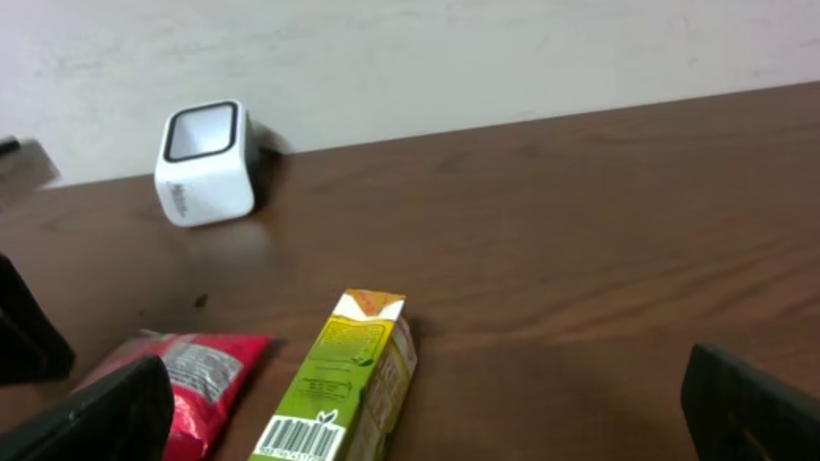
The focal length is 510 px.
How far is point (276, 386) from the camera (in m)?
0.32
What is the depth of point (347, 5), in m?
0.54
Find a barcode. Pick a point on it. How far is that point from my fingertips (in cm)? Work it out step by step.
Where the fingertips would meet: pixel (416, 397), depth: about 9.5 cm
Barcode: pixel (298, 439), depth: about 21.8 cm
Ahead = object depth - fingertip depth = 21.8 - 9.5 = 12.3 cm
Right of the fingertips: about -5.1 cm
Down from the fingertips: about 6.4 cm
Distance = sqrt(ahead^2 + right^2 + down^2) = sqrt(12.3^2 + (-5.1)^2 + 6.4^2) = 14.8 cm
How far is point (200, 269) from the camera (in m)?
0.45
